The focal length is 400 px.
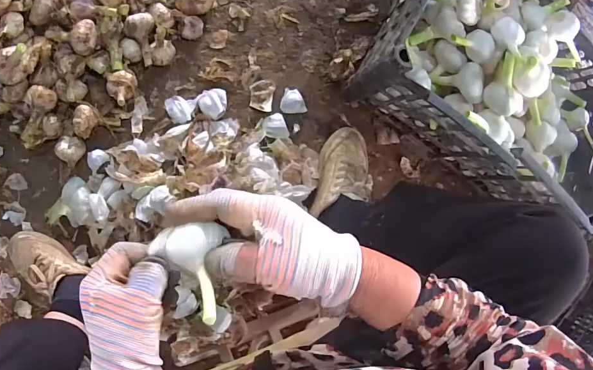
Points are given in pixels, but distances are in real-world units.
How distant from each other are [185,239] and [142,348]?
9.8 cm

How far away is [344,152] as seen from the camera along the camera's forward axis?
70.2 cm

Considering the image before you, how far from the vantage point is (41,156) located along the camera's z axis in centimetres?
62.0

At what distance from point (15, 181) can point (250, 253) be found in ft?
1.954

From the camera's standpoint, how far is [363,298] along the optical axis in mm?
311

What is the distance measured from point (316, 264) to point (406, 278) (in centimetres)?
8.5

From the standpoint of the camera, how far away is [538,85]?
0.543m

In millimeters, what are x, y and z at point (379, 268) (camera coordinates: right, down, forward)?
(70, 68, 317)

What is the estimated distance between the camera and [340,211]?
643mm

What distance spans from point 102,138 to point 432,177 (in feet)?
2.152

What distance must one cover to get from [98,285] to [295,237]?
0.164 meters

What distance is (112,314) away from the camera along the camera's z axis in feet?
0.892

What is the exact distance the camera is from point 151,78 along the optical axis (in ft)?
2.190

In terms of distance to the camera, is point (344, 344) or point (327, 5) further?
point (327, 5)

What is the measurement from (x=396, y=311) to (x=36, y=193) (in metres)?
0.657

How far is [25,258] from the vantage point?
55.3 cm

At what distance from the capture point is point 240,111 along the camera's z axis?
2.314 feet

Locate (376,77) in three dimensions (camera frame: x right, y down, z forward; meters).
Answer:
(0.121, -0.159, 0.563)

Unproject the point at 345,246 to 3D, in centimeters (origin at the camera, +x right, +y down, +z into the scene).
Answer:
(4.0, 4.9, 31.3)
